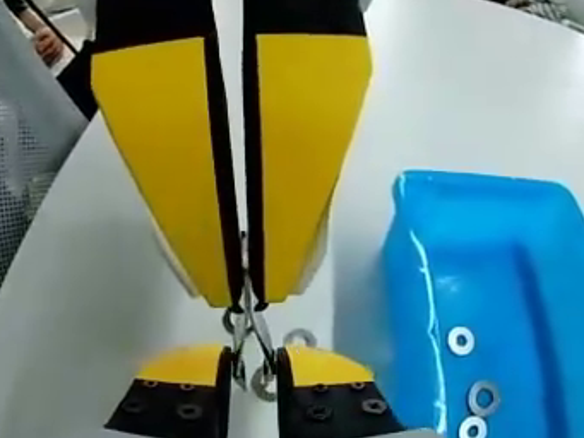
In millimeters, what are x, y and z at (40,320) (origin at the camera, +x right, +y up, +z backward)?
(-136, -60, -159)

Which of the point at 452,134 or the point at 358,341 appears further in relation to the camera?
the point at 452,134

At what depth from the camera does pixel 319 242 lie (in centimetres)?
6.4

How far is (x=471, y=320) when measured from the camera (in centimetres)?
17.8

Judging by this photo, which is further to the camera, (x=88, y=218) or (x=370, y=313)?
(x=88, y=218)

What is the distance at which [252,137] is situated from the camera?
6.0 cm

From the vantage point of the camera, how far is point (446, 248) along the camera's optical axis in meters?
0.204

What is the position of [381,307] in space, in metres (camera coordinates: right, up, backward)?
(0.048, -0.047, -0.185)

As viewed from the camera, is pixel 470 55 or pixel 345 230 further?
pixel 470 55

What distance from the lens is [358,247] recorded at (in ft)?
0.683

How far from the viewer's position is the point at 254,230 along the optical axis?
6.2 cm

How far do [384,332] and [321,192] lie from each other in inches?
5.46

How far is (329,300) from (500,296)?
105 mm

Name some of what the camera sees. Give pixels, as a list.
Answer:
- tweezers (249, 317)

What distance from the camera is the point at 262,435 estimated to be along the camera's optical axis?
141mm

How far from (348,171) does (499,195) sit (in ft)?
0.343

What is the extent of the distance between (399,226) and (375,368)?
2.75 inches

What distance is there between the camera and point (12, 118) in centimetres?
20.8
